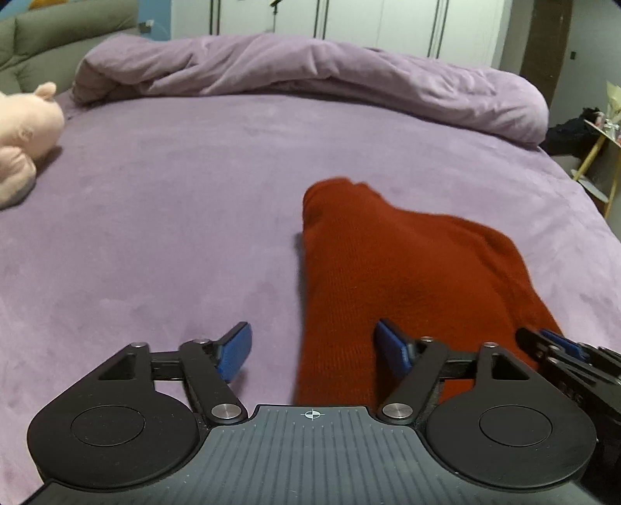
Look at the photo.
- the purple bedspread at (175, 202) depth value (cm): 31
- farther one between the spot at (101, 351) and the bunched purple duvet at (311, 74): bunched purple duvet at (311, 74)
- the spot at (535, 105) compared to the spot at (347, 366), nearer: spot at (347, 366)
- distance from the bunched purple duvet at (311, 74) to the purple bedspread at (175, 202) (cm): 57
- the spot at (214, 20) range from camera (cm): 153
